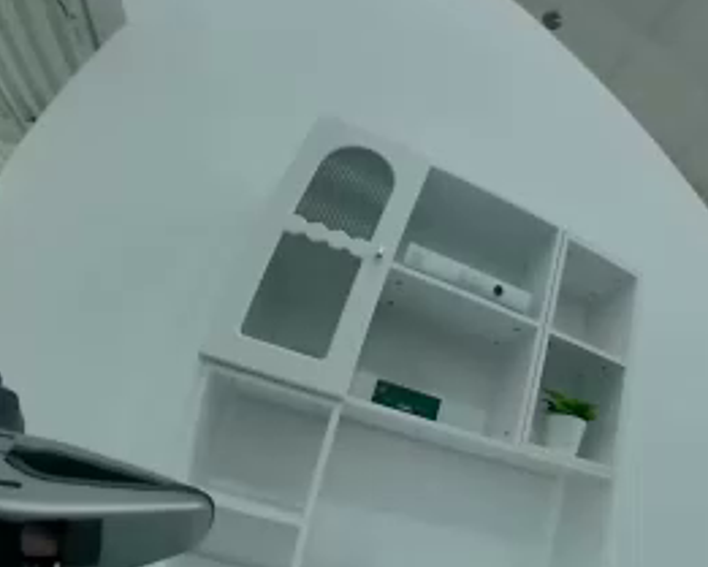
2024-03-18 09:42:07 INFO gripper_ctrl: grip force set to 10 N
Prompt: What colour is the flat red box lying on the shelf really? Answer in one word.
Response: Green

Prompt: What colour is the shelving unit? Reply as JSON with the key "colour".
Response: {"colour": "white"}

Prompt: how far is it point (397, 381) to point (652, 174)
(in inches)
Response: Around 61.9 in.

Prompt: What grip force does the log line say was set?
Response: The grip force was set to 10 N.

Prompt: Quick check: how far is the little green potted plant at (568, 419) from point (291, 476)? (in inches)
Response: Around 27.3 in, point to point.

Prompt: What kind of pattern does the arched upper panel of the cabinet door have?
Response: It has a fine mesh-like pattern.

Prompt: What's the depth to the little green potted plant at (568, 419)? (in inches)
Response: Around 33.0 in.

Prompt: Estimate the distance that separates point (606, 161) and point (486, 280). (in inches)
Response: Approximately 43.3 in.

